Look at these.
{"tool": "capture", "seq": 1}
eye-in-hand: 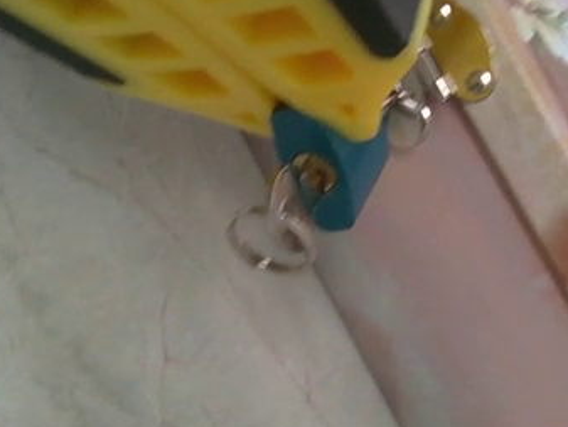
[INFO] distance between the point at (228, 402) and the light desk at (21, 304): 5 cm
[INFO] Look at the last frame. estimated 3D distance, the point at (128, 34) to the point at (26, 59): 9 cm
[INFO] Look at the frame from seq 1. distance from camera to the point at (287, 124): 11 cm
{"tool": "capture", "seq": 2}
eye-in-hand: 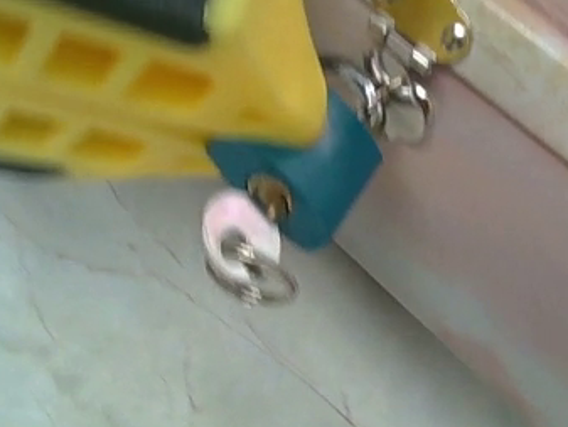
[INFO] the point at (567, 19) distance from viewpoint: 11 cm
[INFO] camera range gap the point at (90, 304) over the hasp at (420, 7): 6 cm
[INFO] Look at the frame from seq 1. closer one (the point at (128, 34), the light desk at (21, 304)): The point at (128, 34)
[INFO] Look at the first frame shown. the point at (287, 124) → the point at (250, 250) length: 8 cm
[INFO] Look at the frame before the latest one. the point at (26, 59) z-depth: 17 cm
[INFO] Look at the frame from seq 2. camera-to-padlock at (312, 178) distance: 10 cm
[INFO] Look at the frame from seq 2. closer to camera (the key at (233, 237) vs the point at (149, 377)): The key at (233, 237)
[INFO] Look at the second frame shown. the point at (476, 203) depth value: 13 cm
